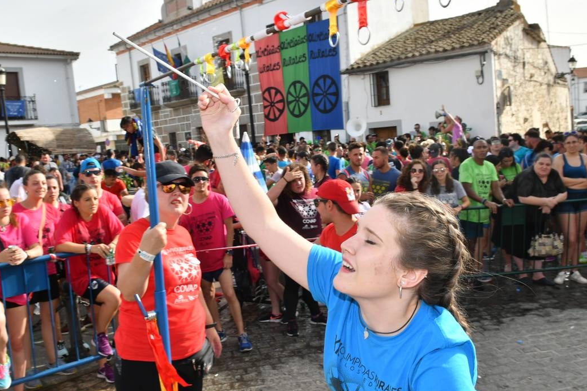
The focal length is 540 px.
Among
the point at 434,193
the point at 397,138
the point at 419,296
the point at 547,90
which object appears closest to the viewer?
the point at 419,296

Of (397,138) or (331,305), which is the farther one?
(397,138)

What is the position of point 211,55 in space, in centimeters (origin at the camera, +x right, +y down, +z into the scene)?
(-138, -235, 911)

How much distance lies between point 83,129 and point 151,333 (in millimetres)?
29318

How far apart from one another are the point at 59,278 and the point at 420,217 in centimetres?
421

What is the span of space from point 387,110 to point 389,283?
20.5 metres

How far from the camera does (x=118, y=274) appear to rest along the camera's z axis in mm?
2675

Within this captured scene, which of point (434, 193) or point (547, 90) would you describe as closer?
point (434, 193)

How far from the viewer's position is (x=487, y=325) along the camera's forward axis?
5.63 metres

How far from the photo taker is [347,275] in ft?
5.44

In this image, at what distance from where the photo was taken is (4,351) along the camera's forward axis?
406 centimetres

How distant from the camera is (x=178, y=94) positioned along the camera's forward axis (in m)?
29.4

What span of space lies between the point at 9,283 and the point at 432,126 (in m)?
17.0

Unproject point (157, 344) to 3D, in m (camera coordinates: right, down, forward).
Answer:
(-0.59, 0.65, 2.33)

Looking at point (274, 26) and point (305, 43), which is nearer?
point (274, 26)

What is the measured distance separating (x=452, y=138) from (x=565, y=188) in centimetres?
893

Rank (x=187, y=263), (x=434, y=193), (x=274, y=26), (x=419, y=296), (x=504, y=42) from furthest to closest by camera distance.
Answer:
1. (x=504, y=42)
2. (x=274, y=26)
3. (x=434, y=193)
4. (x=187, y=263)
5. (x=419, y=296)

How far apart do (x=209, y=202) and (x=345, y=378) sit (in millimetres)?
3942

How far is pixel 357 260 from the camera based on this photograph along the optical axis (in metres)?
1.64

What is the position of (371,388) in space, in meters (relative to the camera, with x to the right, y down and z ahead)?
(0.23, 0.57, 1.60)

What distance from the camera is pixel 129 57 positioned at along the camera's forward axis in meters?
33.4

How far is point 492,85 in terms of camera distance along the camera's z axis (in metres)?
18.5

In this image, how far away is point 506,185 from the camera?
8.24m
